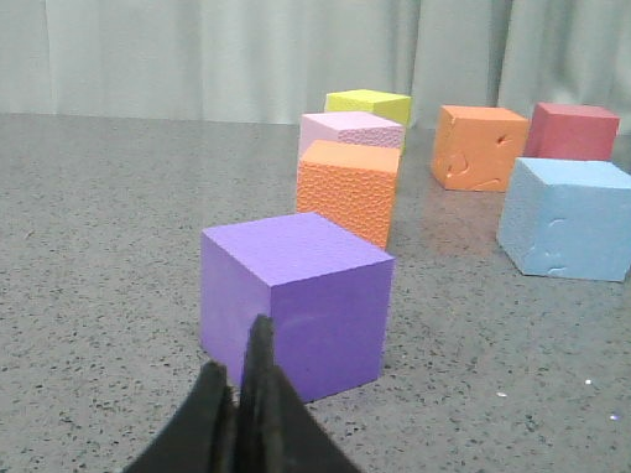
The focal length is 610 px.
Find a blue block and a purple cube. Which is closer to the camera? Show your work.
Blue block: pixel (570, 217), depth: about 35.9 cm
Purple cube: pixel (296, 302), depth: about 22.8 cm
Comparison: 22.8 < 35.9
Closer: purple cube
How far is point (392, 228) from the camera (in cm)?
44.3
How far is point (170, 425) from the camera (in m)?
0.089
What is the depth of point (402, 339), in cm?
30.2
